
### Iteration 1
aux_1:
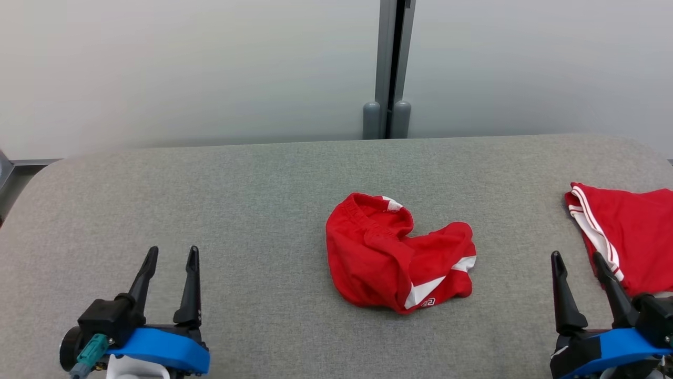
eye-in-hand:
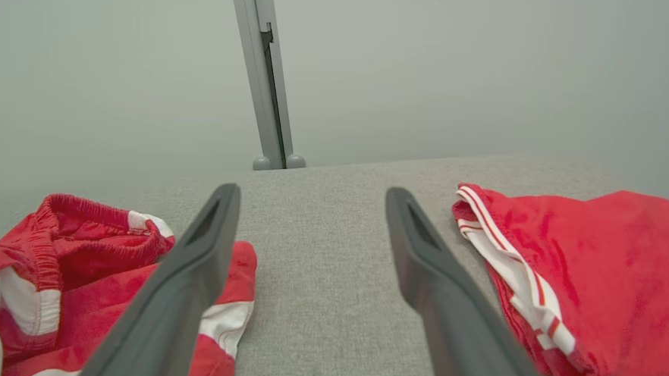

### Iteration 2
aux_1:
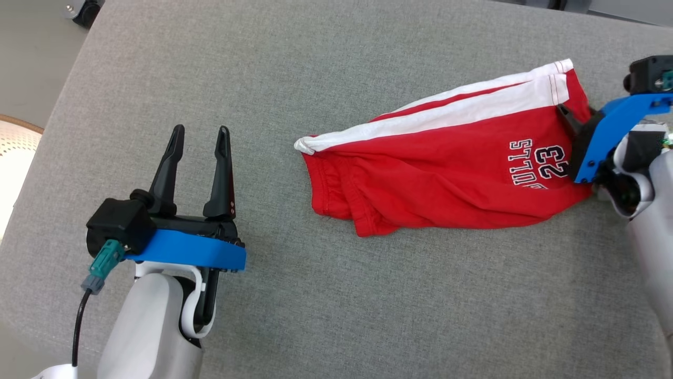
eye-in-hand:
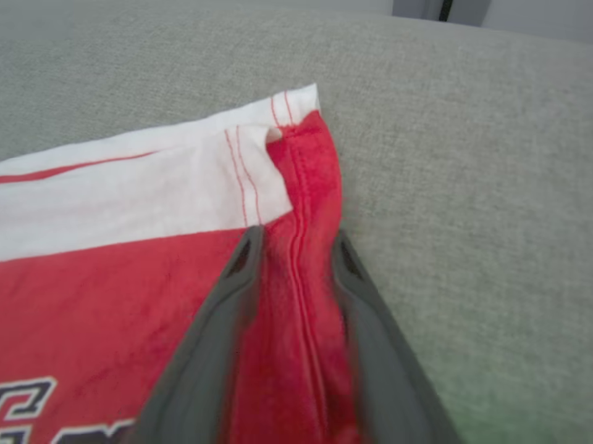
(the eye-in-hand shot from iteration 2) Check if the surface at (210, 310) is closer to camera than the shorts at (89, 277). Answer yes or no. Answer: Yes
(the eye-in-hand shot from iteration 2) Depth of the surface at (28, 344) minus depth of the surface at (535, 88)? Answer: -22 millimeters
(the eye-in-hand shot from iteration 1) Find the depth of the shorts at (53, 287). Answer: 212 millimeters
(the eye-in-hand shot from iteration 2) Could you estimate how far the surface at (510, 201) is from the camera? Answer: 92 millimeters
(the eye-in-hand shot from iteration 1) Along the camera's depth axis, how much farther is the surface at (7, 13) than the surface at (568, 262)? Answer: 352 millimeters
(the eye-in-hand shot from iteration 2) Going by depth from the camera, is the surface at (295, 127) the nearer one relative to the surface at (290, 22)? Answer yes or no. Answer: Yes
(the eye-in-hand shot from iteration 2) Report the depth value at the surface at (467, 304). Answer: 82 millimeters
